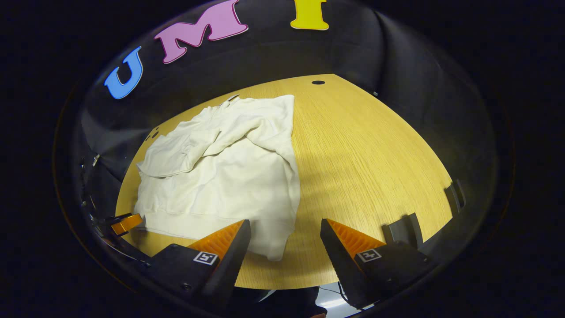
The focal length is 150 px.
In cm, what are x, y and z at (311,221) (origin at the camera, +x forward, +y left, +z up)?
(17.3, -3.8, -9.0)

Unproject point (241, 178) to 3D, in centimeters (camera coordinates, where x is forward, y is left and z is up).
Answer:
(23.4, 7.1, -3.1)

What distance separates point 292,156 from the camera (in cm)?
24.1

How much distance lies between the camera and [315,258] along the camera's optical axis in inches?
5.42

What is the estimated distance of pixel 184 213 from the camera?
19.6 cm

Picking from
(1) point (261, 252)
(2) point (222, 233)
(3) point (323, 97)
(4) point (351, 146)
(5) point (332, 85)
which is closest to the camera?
(2) point (222, 233)

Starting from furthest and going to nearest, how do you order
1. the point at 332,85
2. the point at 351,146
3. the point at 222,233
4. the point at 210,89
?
the point at 210,89 → the point at 332,85 → the point at 351,146 → the point at 222,233

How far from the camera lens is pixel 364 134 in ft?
0.84

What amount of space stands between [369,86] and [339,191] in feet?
2.40

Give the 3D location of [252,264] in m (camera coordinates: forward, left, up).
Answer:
(0.141, 0.042, -0.157)

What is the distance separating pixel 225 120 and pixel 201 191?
0.813ft

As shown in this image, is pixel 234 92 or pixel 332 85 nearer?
pixel 332 85

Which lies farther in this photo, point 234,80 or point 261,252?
point 234,80

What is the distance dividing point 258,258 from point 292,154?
194mm

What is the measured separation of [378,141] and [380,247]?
0.24 m

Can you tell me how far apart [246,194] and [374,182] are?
0.20m

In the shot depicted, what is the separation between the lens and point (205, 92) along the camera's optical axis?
519 millimetres

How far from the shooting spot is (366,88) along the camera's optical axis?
1.867 feet

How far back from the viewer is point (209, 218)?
0.19 m

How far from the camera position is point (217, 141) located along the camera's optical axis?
0.30 metres

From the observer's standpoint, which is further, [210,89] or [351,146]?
[210,89]

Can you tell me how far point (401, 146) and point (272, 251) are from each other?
1.045 ft

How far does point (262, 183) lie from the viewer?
8.58 inches
